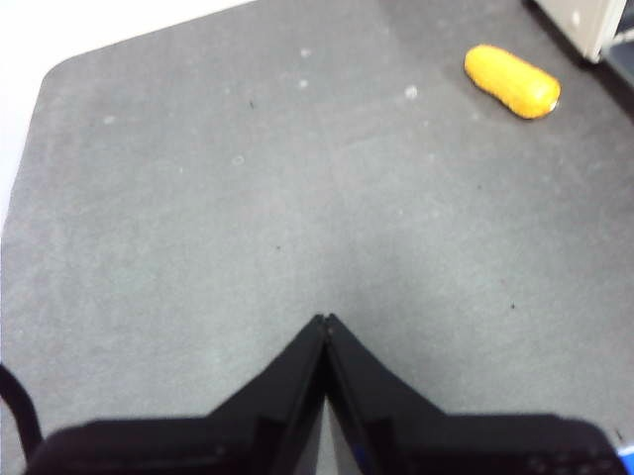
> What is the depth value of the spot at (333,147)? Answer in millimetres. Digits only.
534
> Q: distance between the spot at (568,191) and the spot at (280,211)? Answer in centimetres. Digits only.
29.0
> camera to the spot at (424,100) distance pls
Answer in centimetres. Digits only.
54.7
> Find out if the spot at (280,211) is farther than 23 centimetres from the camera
yes
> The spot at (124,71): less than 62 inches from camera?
yes
